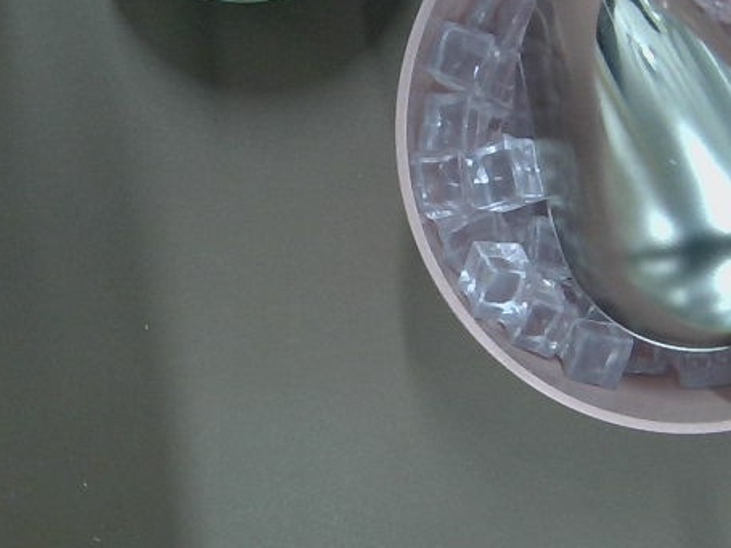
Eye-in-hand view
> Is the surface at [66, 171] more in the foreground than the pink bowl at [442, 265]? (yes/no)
No.
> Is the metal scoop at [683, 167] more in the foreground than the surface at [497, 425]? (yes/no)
Yes.
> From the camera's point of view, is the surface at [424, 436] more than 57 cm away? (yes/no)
No.
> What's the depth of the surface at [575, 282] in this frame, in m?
It's 0.267 m away.
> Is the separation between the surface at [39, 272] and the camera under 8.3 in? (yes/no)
No.
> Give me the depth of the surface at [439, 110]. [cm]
Estimated at 26.7 cm.
